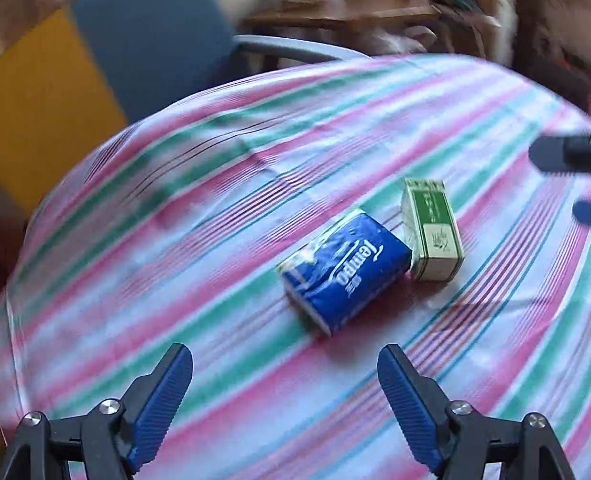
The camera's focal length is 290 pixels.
[request] I need to know which of the blue tissue pack near column 346, row 271 and the spot at pixel column 207, row 293 is farther from the camera. Tell me briefly.
[reply] The spot at pixel column 207, row 293 is further away.
[request] Please report the distance between the lens and the spot at pixel column 128, row 195. Report lengths in cm. Tell me briefly.
[reply] Roughly 26.4 cm.
[request] What distance is there between the spot at pixel column 287, row 393 and the blue tissue pack near column 346, row 271 (cm)? Tell me briefly.
[reply] ~8.5 cm
